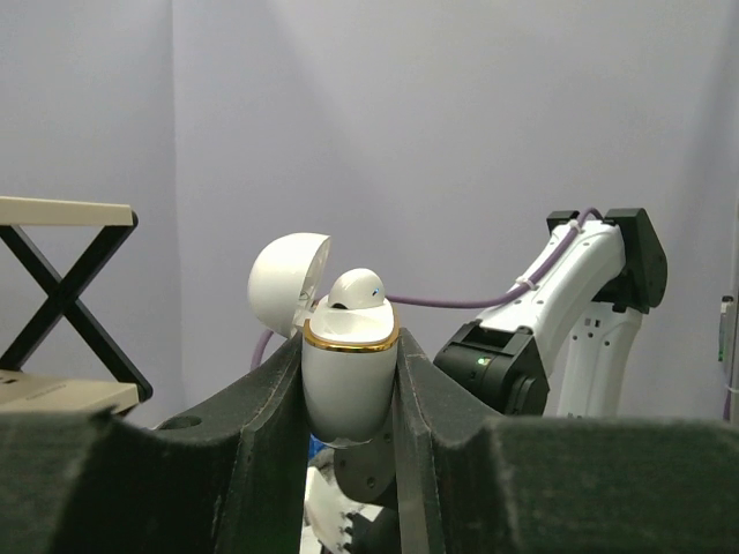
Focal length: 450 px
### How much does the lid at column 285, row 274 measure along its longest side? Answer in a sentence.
The real-world length of the lid at column 285, row 274 comes to approximately 2.9 centimeters.

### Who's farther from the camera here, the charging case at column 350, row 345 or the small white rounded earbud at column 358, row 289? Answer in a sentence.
Of the two, the charging case at column 350, row 345 and the small white rounded earbud at column 358, row 289, the farther is the small white rounded earbud.

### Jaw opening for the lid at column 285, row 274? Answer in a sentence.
For the lid at column 285, row 274, the width is 1.8 centimeters.

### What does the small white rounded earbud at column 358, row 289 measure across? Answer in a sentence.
The true width of the small white rounded earbud at column 358, row 289 is 1.5 centimeters.

